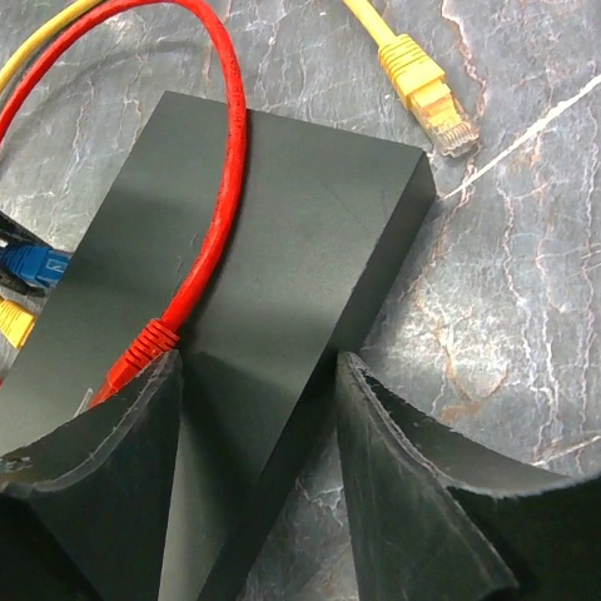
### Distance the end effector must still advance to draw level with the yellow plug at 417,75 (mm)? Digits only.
79

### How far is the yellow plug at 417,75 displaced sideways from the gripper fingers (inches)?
right by 2.0

